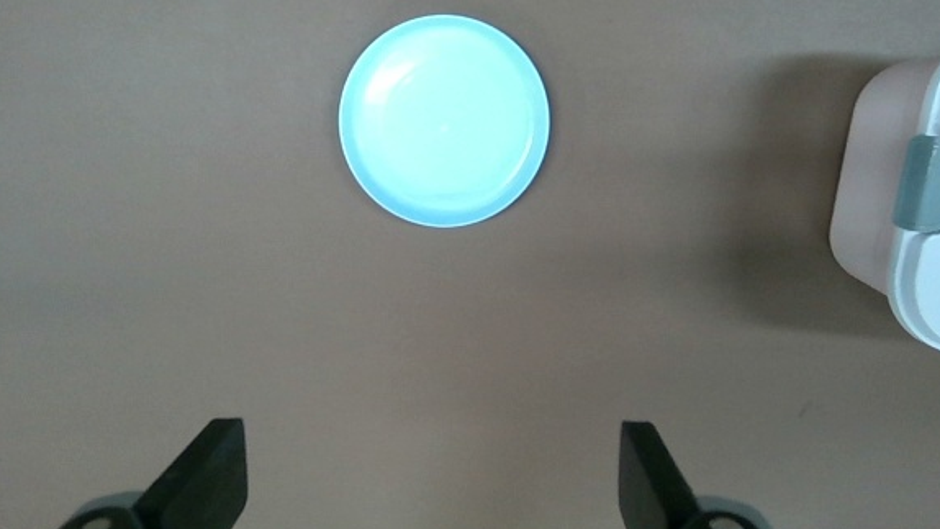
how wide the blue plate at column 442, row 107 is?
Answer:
185 millimetres
